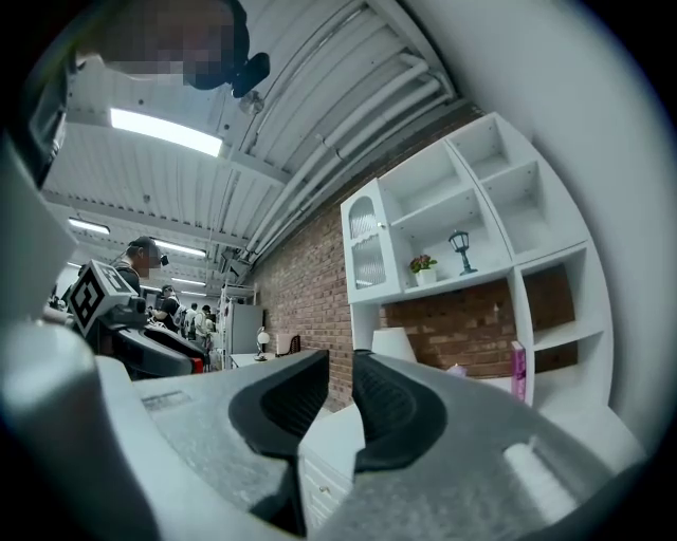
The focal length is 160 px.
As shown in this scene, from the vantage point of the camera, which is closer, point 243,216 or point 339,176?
point 339,176

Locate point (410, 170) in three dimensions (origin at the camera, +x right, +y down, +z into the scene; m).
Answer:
(0.384, -0.536, 0.748)

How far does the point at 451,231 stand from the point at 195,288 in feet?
19.831

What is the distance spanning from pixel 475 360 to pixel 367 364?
886 millimetres

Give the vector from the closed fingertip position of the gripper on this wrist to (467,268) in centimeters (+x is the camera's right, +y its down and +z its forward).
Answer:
(47.7, -5.4, 39.6)

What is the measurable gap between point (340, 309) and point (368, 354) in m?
1.248

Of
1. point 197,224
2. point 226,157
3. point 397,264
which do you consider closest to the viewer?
point 397,264

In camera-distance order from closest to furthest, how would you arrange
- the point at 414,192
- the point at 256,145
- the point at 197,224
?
1. the point at 414,192
2. the point at 256,145
3. the point at 197,224

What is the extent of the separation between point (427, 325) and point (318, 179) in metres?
1.571

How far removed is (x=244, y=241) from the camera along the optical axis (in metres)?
3.160

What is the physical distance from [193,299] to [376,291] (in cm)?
580.4

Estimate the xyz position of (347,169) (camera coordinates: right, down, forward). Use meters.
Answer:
(0.070, -0.977, 1.417)

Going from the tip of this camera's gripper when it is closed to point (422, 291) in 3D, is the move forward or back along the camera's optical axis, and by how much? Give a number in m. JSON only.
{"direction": "forward", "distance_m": 0.487}

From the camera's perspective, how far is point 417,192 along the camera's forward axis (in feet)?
2.915

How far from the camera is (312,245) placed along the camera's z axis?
1833 millimetres

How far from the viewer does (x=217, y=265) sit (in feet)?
13.224

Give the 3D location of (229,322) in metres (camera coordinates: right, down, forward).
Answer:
(-1.807, 0.875, 2.218)

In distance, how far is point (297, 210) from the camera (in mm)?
1955

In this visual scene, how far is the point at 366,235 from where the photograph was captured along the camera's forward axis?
0.810 m

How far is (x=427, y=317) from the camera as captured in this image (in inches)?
31.48

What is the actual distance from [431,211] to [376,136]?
1.020 m

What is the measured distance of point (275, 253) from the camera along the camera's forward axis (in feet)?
8.995

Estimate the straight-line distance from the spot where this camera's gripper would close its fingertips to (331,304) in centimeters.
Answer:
132.8

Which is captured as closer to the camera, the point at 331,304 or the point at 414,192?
the point at 414,192

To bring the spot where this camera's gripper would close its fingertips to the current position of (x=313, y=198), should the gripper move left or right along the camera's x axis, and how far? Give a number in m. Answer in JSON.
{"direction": "left", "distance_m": 0.302}

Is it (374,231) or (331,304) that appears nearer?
(374,231)

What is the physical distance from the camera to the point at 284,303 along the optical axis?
2.116 meters
